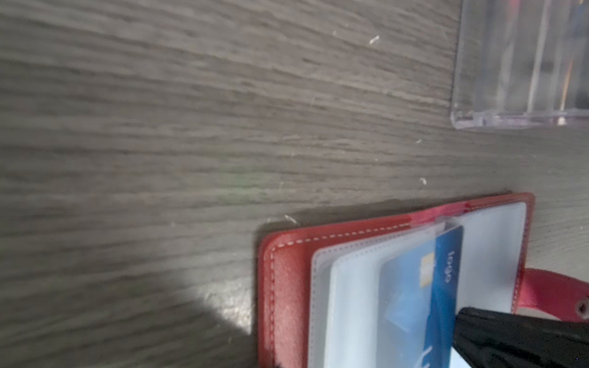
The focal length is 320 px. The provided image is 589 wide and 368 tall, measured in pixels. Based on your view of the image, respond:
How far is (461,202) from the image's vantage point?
14.6 centimetres

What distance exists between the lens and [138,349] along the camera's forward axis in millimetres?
72

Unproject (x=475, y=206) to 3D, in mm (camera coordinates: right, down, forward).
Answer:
(77, 10, 150)

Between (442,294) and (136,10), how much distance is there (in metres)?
0.14

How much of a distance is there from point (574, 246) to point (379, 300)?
0.21m

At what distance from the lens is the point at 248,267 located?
0.09 metres

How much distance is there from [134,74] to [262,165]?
3.6cm

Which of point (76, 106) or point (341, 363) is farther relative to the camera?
point (341, 363)

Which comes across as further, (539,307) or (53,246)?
(539,307)

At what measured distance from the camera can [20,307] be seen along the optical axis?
0.186ft

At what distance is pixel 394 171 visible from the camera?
4.62 inches

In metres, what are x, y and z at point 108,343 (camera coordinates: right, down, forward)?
(-0.043, 0.034, 0.068)

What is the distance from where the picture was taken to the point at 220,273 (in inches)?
3.26

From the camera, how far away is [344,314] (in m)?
0.10

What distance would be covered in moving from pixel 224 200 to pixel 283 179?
1.8 cm

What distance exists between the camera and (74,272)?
0.203 ft

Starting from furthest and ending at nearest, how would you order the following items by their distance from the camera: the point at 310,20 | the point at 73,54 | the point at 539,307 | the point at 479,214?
the point at 539,307
the point at 479,214
the point at 310,20
the point at 73,54

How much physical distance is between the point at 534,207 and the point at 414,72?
5.04 inches

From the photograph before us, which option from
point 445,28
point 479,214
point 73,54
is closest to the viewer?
point 73,54

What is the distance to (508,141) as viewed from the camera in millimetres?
164

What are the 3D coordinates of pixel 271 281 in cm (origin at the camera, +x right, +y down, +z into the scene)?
(-0.7, 2.6, 9.0)

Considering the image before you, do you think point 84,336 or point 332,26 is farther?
point 332,26

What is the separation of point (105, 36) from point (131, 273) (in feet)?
0.15
